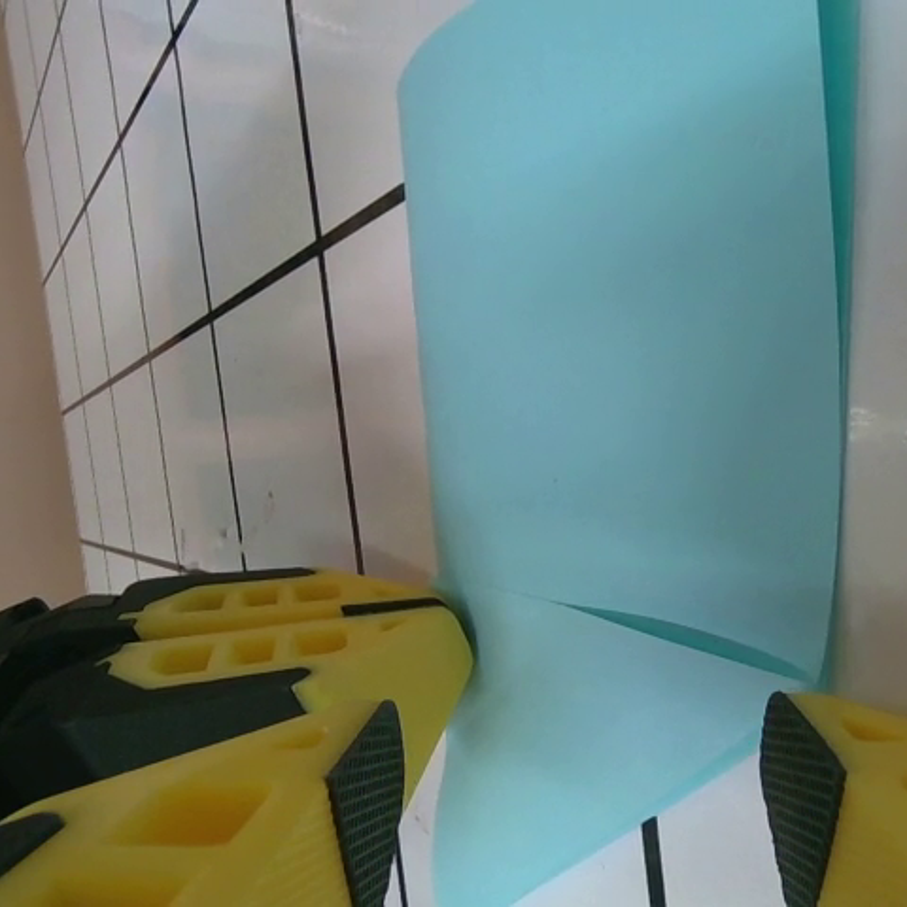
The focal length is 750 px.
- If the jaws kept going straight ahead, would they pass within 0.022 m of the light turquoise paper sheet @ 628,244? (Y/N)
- N
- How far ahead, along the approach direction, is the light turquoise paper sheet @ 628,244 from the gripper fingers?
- I'd say 1.9 in.
